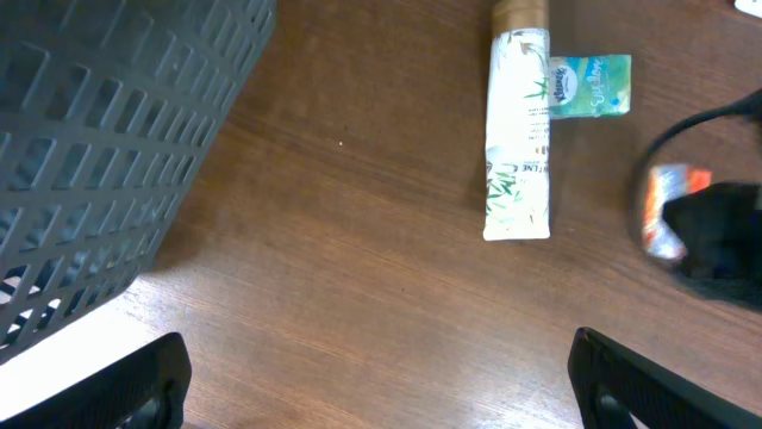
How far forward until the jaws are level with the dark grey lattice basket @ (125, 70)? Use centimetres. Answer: 14.1
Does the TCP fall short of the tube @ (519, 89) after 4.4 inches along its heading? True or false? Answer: True
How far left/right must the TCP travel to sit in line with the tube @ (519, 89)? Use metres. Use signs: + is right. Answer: 0.117
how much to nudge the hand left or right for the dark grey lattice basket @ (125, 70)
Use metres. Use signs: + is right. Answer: -0.133
